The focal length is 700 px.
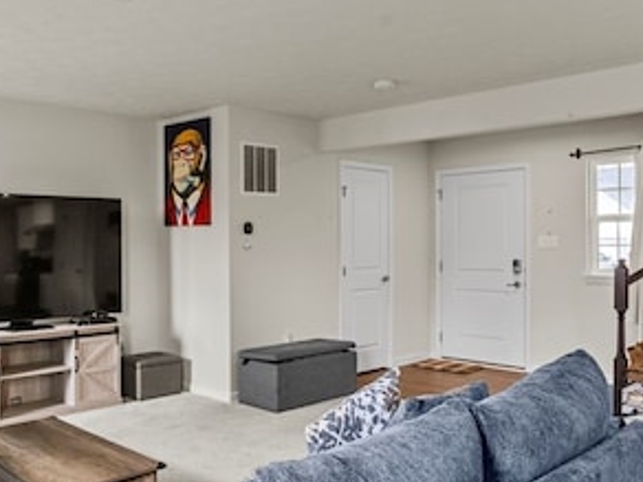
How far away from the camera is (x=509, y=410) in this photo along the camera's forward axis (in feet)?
6.22

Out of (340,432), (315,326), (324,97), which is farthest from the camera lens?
(315,326)

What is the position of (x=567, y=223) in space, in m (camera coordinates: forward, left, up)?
(6.71, -2.16, 0.16)

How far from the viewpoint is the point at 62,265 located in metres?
5.22

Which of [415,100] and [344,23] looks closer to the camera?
[344,23]

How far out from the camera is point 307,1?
3.19m

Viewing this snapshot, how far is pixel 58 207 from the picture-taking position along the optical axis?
17.1 ft

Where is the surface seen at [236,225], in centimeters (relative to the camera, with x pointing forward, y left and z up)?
(558, 70, 13)

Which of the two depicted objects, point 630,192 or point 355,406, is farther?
point 630,192

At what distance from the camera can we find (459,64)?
14.6 ft

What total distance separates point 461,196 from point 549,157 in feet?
3.17

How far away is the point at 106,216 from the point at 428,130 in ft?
8.70

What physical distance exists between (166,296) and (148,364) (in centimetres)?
81

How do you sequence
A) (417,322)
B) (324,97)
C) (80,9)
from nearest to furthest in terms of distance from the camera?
(80,9)
(324,97)
(417,322)

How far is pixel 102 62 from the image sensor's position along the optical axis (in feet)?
13.3

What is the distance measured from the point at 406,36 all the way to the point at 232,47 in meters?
0.94

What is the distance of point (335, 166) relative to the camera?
21.5ft

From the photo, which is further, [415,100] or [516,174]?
[516,174]

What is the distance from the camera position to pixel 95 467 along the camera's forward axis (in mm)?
2654

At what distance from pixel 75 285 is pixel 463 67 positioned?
3.26 m

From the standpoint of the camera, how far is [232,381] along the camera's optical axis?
552 cm

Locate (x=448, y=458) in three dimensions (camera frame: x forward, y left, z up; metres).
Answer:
(1.62, -0.27, -0.49)

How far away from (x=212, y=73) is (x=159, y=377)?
2501mm
